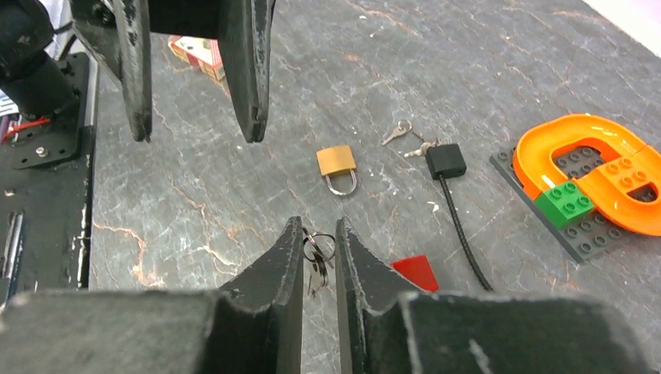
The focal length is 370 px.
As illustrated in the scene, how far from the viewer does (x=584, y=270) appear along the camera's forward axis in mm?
324

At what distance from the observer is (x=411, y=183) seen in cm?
38.0

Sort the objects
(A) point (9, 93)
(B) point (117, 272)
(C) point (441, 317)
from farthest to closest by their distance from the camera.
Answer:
(A) point (9, 93), (B) point (117, 272), (C) point (441, 317)

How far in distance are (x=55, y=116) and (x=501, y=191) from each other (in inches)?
20.17

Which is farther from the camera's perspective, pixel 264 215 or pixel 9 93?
pixel 9 93

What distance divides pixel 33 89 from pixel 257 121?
43.1 centimetres

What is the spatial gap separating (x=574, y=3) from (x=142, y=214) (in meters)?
0.653

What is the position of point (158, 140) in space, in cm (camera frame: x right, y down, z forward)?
(-20.0, -5.4, 42.6)

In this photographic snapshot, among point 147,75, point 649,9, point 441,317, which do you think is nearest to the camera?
point 441,317

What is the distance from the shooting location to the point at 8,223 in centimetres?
36.5

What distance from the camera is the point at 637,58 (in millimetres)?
473

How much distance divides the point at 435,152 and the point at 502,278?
0.440 feet

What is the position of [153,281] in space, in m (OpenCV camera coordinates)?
(-0.159, 0.085, 0.331)

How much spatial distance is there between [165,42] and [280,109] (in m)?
0.232

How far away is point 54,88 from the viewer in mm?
423

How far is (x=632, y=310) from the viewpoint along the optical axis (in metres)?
0.305

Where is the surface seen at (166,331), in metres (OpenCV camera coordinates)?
(-0.014, 0.013, 0.032)

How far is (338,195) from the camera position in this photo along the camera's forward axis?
1.228ft

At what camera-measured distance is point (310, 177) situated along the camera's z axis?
0.388m

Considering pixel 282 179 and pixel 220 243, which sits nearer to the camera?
pixel 220 243

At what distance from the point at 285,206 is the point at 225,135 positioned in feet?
0.404

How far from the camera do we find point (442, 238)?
0.346 m

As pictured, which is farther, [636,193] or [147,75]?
[636,193]
